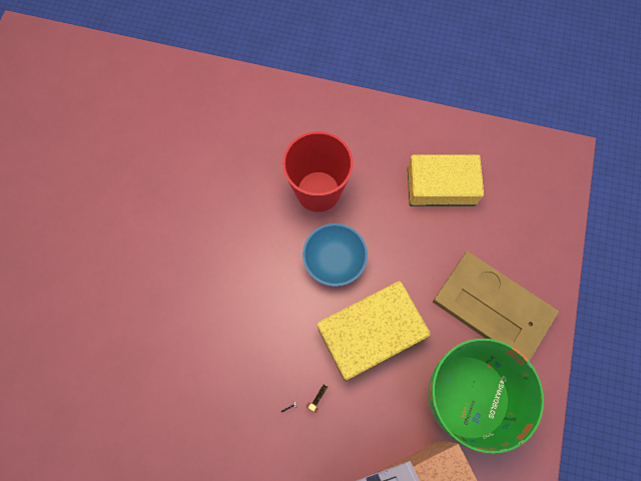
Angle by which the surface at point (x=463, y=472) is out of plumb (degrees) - 90 deg
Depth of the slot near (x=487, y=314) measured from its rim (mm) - 5 millimeters
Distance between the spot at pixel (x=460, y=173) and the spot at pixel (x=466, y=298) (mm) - 156 millimeters
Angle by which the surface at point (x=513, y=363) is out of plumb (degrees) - 6 deg
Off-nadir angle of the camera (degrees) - 18 deg
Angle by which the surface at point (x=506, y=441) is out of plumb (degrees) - 6 deg
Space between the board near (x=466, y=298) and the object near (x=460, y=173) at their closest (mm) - 65 millimeters
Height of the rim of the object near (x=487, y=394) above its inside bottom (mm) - 79 millimeters
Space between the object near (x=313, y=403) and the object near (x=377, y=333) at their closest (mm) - 20 millimeters
